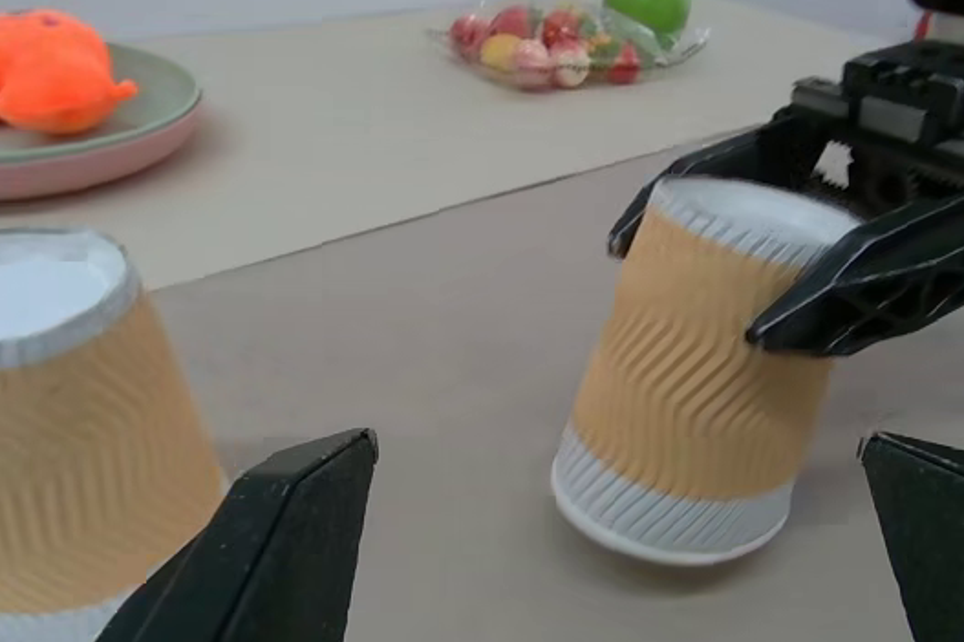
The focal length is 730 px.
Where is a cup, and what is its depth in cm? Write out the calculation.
Pixel: (692, 425)
Edges: (649, 559), (763, 187)
Span in the image = √((763 − 649)² + (559 − 187)²) = 389 px
Physical span ≈ 10.5 cm
Depth = focal length × physical span / span in the image = 730 × 10.5 / 389 = 19.7 cm
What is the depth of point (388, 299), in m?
0.318
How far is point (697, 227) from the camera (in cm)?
16.9
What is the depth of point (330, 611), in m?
0.082
